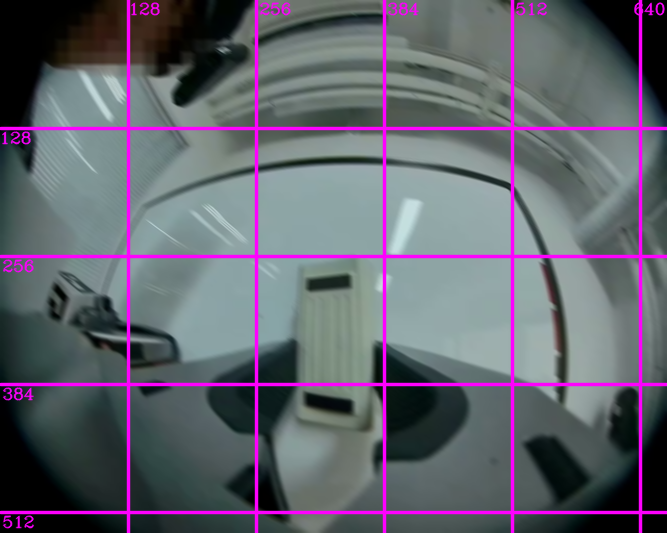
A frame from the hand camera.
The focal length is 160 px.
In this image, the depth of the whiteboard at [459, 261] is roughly 5.9 inches.
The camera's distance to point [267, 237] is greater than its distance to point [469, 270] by 2.1 inches.
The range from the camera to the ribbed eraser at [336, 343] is 4.0 inches.
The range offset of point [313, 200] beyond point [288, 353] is 5.0 inches.
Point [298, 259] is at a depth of 6.9 inches.
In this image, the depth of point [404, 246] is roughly 6.6 inches.
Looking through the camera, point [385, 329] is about 5.2 inches away.
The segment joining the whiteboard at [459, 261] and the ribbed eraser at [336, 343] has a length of 6.2 inches.
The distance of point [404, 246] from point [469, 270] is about 3.2 inches.
